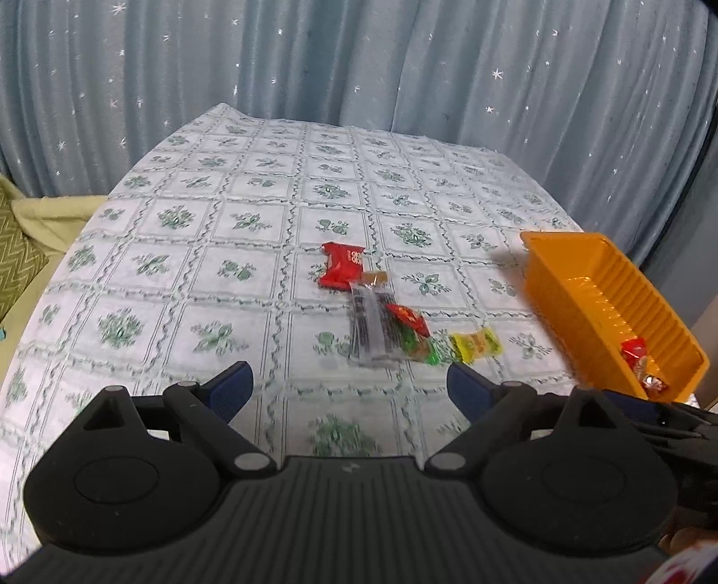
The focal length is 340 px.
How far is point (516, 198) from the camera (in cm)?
58.3
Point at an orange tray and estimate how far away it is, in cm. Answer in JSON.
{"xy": [597, 301], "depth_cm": 39.3}
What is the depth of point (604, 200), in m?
1.022
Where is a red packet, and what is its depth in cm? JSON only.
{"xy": [345, 268], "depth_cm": 33.2}
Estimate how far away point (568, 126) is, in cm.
81.3
